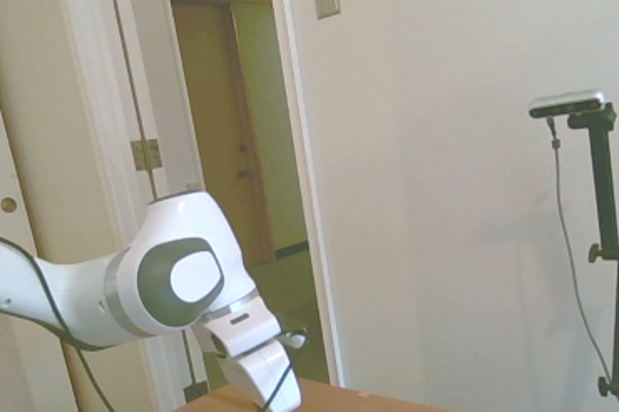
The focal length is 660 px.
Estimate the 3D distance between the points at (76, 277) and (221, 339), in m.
0.162
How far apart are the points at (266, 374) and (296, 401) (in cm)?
4.6
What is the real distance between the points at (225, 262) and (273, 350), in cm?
11.1
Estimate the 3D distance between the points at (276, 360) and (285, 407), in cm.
5.1
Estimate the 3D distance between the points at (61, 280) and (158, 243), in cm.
11.5
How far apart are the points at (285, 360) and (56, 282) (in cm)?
24.7
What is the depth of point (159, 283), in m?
0.634
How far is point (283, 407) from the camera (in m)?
0.710
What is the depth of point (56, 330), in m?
0.693
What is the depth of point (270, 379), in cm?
70.3
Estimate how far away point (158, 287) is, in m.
0.634
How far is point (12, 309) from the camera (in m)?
0.635
